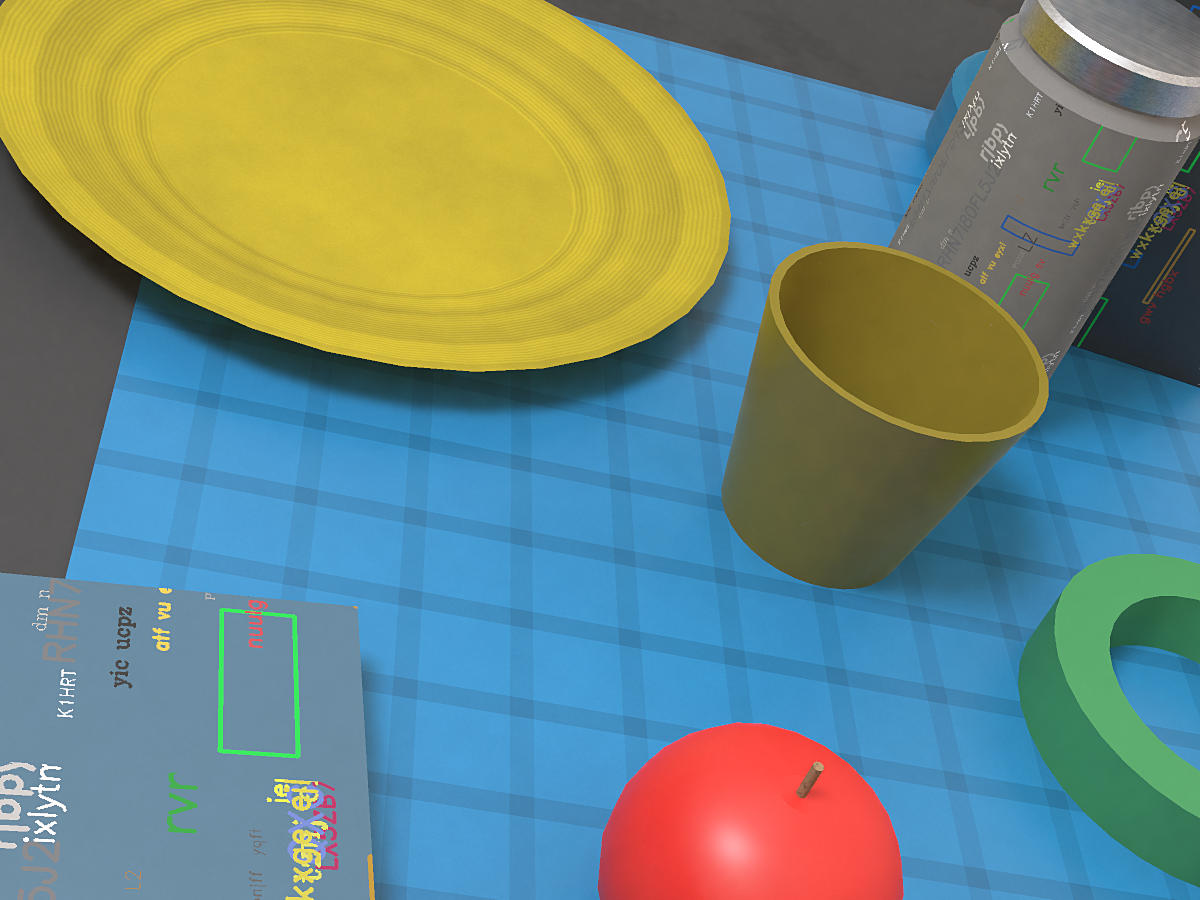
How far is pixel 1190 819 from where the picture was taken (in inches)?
19.27

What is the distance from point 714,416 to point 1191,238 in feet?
0.659

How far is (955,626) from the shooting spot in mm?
551

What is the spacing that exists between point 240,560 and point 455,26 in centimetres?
29.8

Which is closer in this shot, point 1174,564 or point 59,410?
point 59,410

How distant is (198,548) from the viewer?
1.577 feet

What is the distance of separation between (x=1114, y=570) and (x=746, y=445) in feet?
0.409

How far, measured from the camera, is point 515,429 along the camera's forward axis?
55.5 centimetres

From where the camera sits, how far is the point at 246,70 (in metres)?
0.647

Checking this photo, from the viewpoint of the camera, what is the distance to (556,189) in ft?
2.141

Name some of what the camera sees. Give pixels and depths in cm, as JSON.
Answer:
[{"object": "plate", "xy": [372, 170], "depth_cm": 62.6}, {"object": "cup", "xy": [847, 457], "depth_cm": 50.1}]

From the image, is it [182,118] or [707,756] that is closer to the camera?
[707,756]

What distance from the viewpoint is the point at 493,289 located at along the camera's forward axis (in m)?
0.596

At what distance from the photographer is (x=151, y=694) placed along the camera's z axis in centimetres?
41.3

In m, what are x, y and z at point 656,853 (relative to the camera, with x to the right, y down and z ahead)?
(0.012, 0.088, 0.391)

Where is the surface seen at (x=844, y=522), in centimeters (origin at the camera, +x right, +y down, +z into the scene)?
(7.1, 2.1, 52.1)

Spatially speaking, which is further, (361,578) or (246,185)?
(246,185)

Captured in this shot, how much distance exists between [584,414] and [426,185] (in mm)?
115
